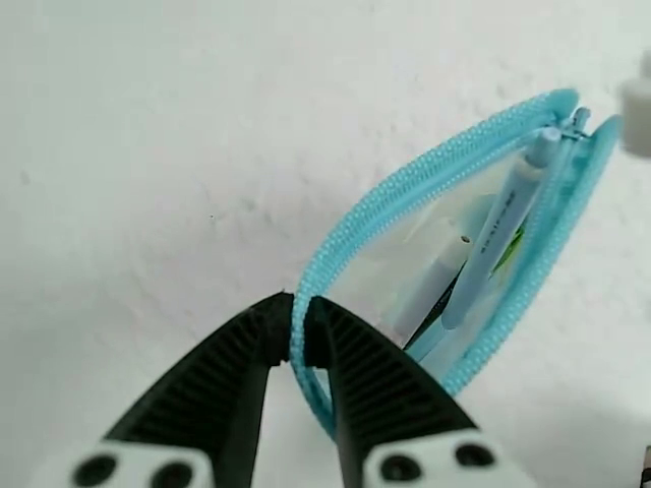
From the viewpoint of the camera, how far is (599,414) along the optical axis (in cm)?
28.5

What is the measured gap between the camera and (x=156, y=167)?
32.8 centimetres

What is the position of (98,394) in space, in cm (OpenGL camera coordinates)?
(-15.1, -10.1, -30.6)

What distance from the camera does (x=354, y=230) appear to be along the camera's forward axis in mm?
139

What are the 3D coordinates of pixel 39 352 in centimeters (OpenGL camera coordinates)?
(-19.4, -7.5, -31.3)

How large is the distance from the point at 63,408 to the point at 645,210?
0.405 meters

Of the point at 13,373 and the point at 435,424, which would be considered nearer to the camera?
the point at 435,424

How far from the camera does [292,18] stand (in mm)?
339

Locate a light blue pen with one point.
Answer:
[497,239]

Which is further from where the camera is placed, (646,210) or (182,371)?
(646,210)

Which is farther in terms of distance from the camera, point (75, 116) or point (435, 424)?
point (75, 116)

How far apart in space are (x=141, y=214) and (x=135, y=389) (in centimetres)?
11.9

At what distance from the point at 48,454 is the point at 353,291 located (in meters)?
0.228

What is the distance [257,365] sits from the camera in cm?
10.6

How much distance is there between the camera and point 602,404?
28.6 centimetres

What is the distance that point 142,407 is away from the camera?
8.7 cm

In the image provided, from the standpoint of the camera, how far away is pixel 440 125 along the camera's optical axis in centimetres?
32.0

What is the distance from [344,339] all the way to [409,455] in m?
0.041
